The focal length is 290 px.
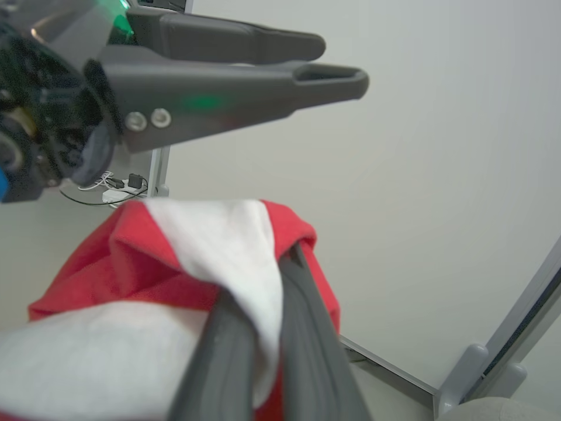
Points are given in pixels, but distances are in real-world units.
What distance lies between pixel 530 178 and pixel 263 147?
566mm

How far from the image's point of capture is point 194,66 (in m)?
0.085

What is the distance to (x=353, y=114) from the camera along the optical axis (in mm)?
637

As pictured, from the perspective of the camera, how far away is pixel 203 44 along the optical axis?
4.36 inches

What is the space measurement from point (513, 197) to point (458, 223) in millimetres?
105

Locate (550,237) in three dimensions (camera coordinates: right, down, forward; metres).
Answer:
(0.502, 0.050, 0.529)

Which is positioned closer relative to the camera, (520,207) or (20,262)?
(520,207)

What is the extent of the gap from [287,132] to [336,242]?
30.3 centimetres

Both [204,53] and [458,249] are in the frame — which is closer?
[204,53]

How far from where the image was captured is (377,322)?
0.717 meters

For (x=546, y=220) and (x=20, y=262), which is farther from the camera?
(x=20, y=262)

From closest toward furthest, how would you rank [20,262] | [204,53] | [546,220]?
[204,53] → [546,220] → [20,262]

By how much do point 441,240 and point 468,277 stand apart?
0.095 meters

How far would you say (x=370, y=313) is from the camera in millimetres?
722

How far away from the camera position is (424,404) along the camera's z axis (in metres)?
0.730

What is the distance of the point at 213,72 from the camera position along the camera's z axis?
0.283 ft

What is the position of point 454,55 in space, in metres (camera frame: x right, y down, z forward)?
(0.326, -0.291, 0.532)

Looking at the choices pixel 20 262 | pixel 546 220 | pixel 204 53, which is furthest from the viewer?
pixel 20 262

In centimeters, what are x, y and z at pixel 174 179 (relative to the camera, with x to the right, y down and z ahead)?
(-35.0, -10.2, 92.4)

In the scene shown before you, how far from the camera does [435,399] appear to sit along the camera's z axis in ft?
2.241

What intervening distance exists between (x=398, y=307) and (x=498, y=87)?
1.640 feet

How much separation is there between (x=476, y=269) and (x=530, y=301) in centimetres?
11.6

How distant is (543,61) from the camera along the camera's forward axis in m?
0.477
